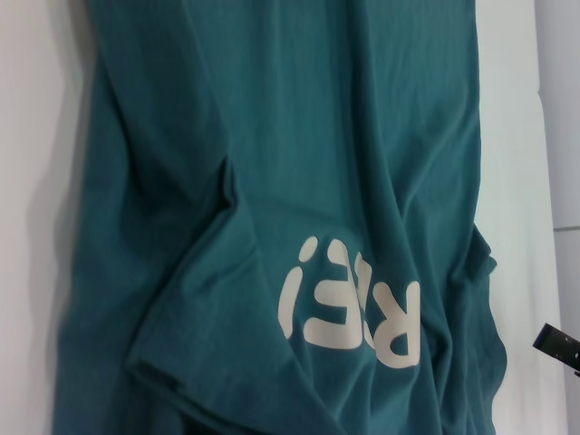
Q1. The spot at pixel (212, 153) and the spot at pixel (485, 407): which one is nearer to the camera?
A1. the spot at pixel (212, 153)

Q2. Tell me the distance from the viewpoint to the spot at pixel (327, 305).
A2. 27.5 centimeters

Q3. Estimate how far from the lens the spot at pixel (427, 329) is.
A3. 37.0 centimeters

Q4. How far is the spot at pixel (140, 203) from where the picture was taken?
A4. 19.4 centimeters

